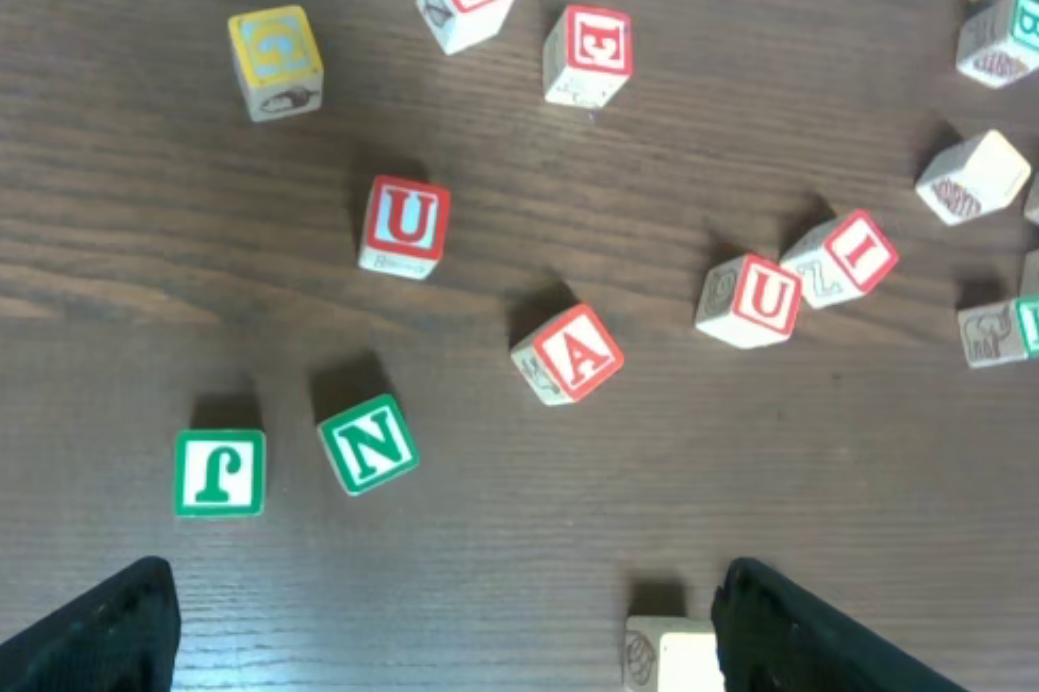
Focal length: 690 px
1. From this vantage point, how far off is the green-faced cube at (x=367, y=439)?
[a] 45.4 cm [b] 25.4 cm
b
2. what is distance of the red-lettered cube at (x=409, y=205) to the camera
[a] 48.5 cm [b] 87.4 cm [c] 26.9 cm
c
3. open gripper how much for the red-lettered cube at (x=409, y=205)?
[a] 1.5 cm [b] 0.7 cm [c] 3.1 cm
c
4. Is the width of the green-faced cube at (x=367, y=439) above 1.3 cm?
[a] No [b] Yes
b
